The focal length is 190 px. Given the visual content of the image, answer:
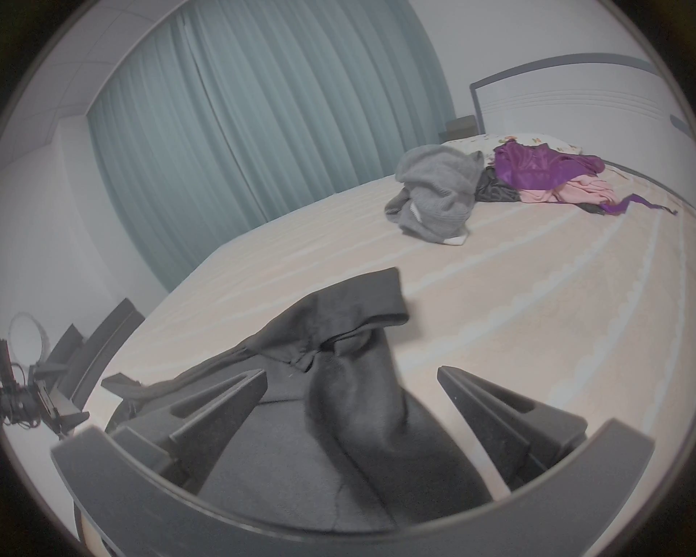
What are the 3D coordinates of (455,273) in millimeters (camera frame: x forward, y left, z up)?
(186, -117, 6)

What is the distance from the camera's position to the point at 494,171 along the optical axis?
29.6 centimetres

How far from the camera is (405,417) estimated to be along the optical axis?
0.094 m

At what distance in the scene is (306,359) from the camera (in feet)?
0.527

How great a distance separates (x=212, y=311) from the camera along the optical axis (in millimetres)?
324

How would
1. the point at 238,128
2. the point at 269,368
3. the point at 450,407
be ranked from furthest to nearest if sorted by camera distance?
the point at 238,128
the point at 269,368
the point at 450,407

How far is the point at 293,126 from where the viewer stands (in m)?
1.053

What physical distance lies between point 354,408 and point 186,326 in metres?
0.401

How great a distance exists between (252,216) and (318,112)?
3.020 ft

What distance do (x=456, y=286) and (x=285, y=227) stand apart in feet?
2.284

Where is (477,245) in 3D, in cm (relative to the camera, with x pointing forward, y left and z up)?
(21.1, -16.9, 4.3)

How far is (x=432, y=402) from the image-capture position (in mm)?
100

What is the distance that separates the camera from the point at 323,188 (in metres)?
1.314

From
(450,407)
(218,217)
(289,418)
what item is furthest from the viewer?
(218,217)

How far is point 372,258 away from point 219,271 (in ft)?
1.852

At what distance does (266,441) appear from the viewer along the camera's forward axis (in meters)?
0.107

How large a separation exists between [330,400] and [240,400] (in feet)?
0.233

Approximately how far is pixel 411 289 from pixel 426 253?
0.071 m

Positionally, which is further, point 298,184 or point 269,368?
point 298,184

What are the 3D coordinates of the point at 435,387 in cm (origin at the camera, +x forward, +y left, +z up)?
(10.8, -5.9, -7.3)

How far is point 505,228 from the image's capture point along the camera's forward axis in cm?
21.9

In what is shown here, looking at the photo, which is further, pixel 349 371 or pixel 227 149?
pixel 227 149

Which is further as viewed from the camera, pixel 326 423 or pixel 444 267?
pixel 444 267
